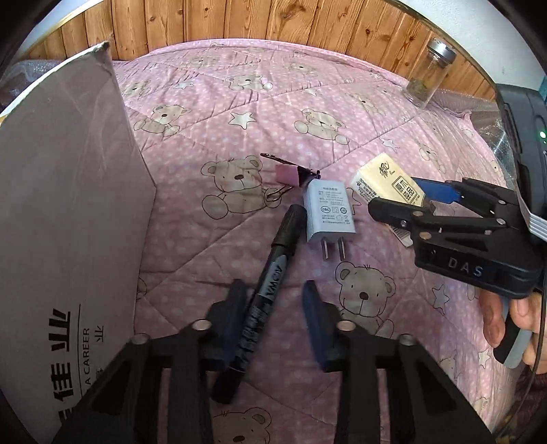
Tell me the distance between the camera and pixel column 327, row 129. Answer in cm. A rough figure will do. 20 centimetres
How far away from the viewer does pixel column 283, row 225 sit in cm? A rough figure will do. 14 centimetres
Could you tell me how far apart pixel column 206, row 129 and pixel column 408, row 136 really are in cm? A rough figure will do. 27 centimetres
